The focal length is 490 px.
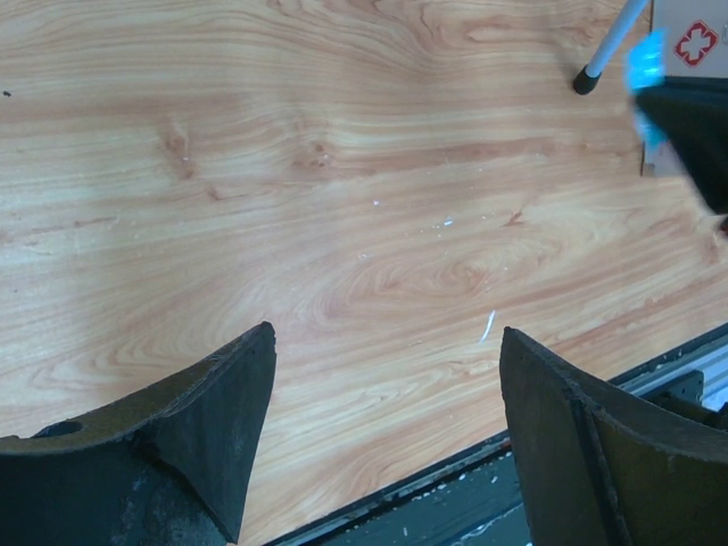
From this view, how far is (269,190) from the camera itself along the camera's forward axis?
12.99 inches

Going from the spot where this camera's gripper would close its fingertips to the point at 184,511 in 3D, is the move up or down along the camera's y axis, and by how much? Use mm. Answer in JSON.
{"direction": "down", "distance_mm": 22}

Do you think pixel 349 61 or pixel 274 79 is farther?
pixel 349 61

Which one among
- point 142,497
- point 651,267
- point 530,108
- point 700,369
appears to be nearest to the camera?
point 142,497

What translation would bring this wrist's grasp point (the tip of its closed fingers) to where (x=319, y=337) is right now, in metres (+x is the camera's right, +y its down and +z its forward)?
(-0.039, 0.028, 0.215)

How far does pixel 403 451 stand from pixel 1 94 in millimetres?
362

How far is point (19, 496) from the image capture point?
0.05 m

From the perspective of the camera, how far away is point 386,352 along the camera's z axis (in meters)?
0.39

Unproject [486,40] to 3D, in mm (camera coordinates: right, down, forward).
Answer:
(99, -189, 394)

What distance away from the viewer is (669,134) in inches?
10.28

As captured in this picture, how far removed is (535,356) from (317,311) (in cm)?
25.7

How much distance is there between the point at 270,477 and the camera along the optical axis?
1.187 ft

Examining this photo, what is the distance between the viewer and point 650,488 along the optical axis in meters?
0.06

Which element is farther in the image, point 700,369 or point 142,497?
point 700,369

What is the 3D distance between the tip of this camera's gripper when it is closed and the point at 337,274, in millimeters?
216

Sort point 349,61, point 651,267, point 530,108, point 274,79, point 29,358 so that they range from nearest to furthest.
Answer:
point 29,358, point 274,79, point 349,61, point 530,108, point 651,267

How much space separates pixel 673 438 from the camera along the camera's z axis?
0.223 ft

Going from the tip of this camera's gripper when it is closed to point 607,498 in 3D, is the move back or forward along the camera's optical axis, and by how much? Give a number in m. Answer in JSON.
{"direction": "back", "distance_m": 0.075}

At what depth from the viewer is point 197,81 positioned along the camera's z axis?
0.30 m

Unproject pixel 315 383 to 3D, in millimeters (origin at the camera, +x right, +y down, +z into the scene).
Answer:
(-36, 83, 368)

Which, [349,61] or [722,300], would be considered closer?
[349,61]

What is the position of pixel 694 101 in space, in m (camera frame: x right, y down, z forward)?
(0.167, -0.087, 0.238)

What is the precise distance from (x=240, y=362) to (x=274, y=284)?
0.23m

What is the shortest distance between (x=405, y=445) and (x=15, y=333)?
0.949ft

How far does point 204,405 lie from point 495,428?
424 mm

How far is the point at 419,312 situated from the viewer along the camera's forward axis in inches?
15.86

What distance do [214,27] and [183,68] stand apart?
0.03 m
